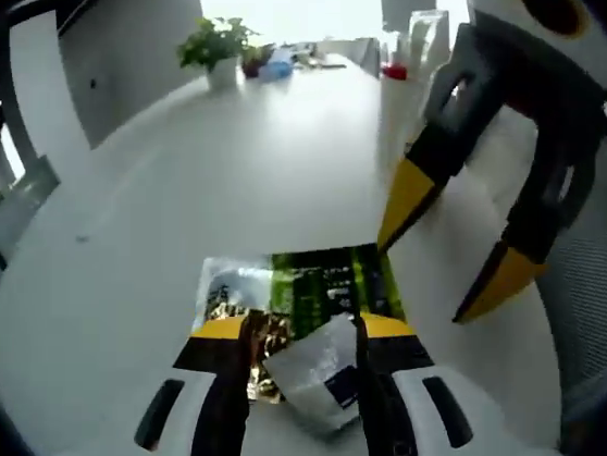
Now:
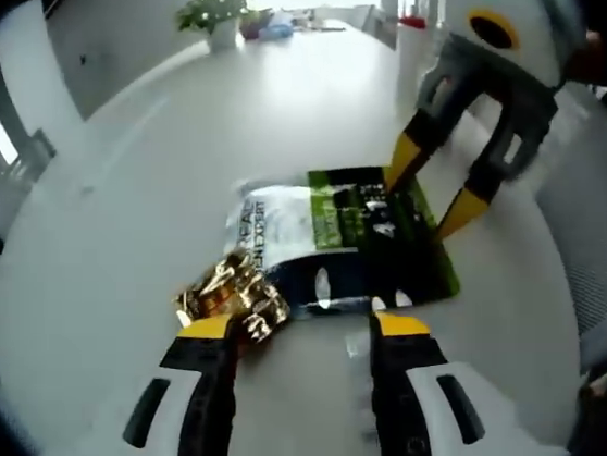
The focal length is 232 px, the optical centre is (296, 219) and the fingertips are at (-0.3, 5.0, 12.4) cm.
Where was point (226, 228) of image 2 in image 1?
[196, 306]
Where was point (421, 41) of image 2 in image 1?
[402, 93]
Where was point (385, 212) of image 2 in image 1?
[345, 300]
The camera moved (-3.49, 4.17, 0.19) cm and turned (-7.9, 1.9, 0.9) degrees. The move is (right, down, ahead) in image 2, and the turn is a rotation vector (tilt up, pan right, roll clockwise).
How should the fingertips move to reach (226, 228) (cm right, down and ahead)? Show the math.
Match in image 1: (196, 306)
Lens distortion: too large to triangulate
Depth by eye: about 17.1 cm
Right of the camera = (x - centre x) * depth / focal length = (226 - 296) * 17.1 / 232 = -5.2 cm
Down from the camera = (y - centre y) * depth / focal length = (228 - 219) * 17.1 / 232 = 0.7 cm
Offset = (right, down, depth) - fingertips = (-5.2, 0.7, 17.1) - (-0.3, 5.0, 12.4) = (-4.9, -4.3, 4.7) cm
Between the fingers? no
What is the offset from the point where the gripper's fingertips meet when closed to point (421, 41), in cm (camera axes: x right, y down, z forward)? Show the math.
Match in image 1: (402, 93)
Lens distortion: too large to triangulate
Depth by eye: about 14.6 cm
Right of the camera: about 11.9 cm
Down from the camera: about -16.8 cm
Offset = (right, down, depth) - fingertips = (11.9, -16.8, 14.6) - (-0.3, 5.0, 12.4) = (12.2, -21.8, 2.2) cm
Between the fingers? no
